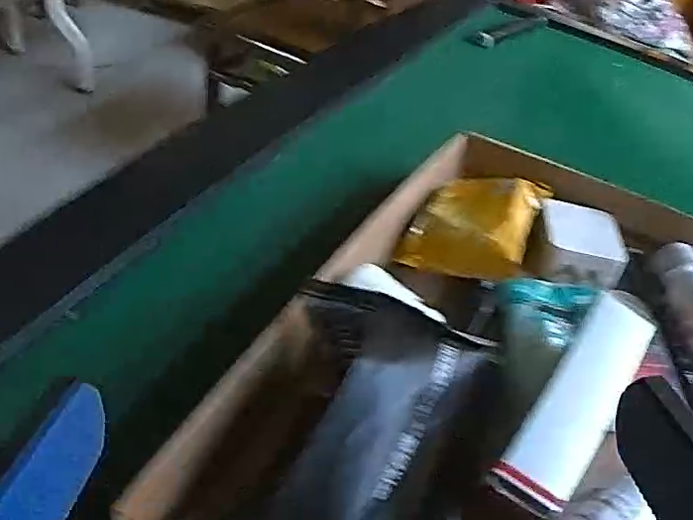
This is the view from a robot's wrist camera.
**Should a centred tool travel away from or towards the right side of the frame to grab the gold snack packet @ <470, 229>?**
Towards.

**Which direction of camera yaw, left or right, would take the gold snack packet @ <470, 229> farther from the middle of the image?**
Left.

